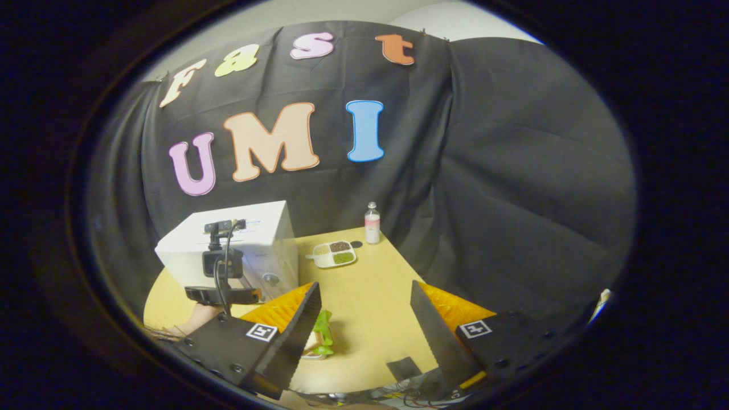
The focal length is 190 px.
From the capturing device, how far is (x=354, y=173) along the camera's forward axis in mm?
760

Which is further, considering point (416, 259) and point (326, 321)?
point (416, 259)

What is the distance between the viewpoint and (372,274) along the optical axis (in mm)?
568

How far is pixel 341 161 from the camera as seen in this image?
2.354ft

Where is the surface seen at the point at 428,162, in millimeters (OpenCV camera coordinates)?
(313, -262, 819)

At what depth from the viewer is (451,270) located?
88.4 centimetres

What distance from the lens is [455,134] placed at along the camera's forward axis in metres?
0.703

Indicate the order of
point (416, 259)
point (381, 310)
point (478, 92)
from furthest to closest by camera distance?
1. point (416, 259)
2. point (478, 92)
3. point (381, 310)

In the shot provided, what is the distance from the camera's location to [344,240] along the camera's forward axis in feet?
2.553

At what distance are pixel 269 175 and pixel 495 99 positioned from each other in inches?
38.76

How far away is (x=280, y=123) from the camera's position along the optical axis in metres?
0.567

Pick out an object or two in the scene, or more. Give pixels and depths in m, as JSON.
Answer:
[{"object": "sandwich", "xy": [322, 335], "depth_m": 0.261}, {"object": "microwave", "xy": [256, 233], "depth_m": 0.383}, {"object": "small bottle", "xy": [372, 222], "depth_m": 0.705}, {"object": "white compartment tray", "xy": [336, 254], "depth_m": 0.666}]

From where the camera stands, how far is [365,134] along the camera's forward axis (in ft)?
2.269

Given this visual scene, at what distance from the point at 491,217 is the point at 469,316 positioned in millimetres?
713

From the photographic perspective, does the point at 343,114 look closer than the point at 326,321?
No

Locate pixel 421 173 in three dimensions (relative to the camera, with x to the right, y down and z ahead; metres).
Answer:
(0.280, -0.204, 0.848)

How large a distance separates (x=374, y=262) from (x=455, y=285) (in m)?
0.597

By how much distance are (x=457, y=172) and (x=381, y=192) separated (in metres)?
0.373
